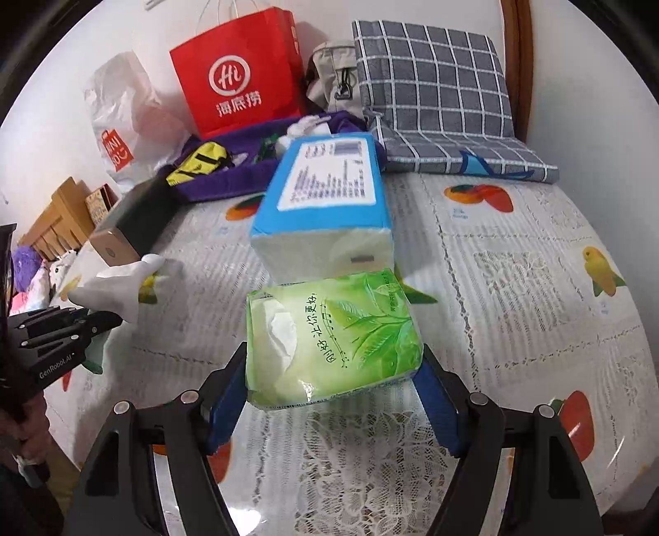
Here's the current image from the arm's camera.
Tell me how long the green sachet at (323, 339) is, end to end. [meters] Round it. around 0.07 meters
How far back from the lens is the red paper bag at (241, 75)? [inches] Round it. 13 inches.
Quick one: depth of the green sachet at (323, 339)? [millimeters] Somewhere near 102 millimeters.
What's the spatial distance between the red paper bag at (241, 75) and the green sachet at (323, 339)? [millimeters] approx 487 millimeters
